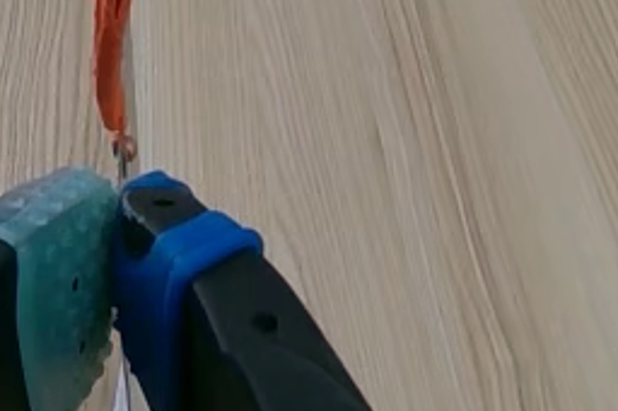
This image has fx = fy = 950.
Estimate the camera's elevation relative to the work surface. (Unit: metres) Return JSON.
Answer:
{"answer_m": 0.406}
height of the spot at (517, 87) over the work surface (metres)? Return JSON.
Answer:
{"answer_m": 0.000}
